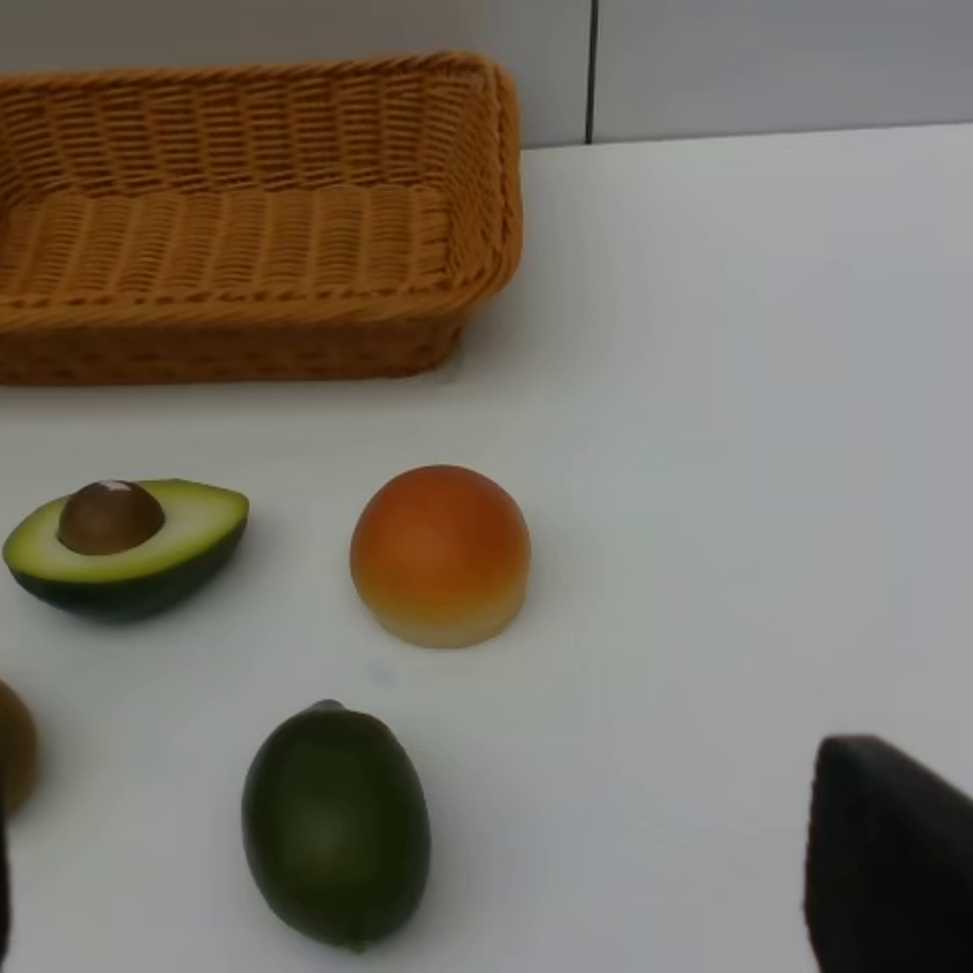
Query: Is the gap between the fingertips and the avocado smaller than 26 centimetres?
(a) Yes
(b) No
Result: (b) No
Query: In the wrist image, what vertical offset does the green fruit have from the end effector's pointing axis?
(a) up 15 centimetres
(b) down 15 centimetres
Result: (b) down 15 centimetres
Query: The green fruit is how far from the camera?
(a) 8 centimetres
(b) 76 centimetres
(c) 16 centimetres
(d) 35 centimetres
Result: (d) 35 centimetres
